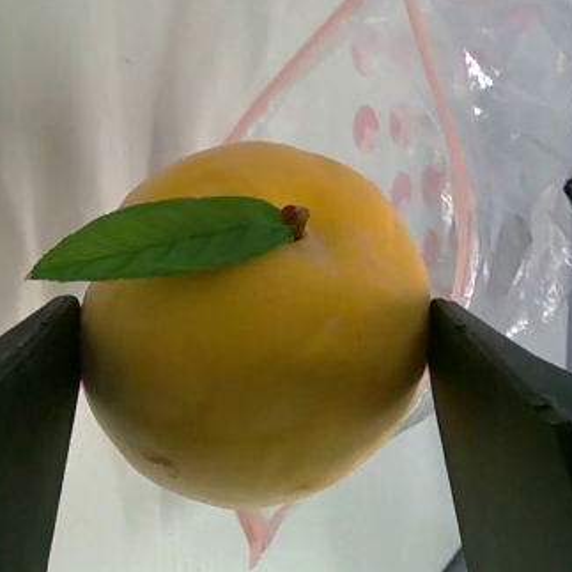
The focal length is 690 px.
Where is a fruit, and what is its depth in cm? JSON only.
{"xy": [259, 319], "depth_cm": 11.7}
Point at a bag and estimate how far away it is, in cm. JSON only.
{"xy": [479, 133], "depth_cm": 48.5}
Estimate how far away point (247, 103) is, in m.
0.282
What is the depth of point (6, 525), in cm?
9.9
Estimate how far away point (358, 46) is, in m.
0.350
